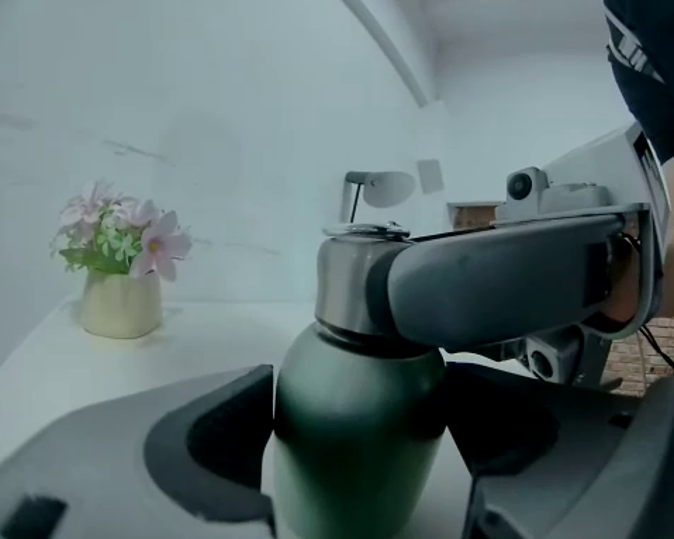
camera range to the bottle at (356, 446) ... 77 mm
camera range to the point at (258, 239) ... 542 mm
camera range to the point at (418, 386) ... 80 mm
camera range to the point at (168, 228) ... 193 mm
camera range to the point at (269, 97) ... 493 mm
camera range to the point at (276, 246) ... 584 mm
